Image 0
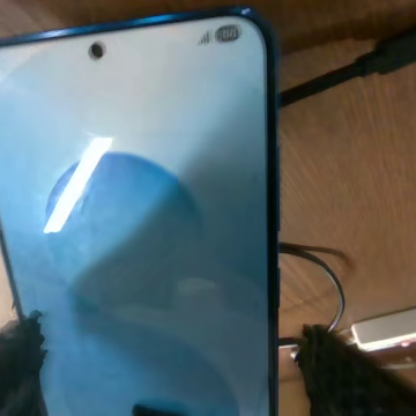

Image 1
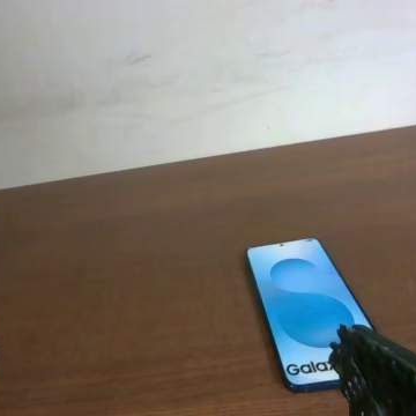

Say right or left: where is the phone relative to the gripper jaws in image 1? right
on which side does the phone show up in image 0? left
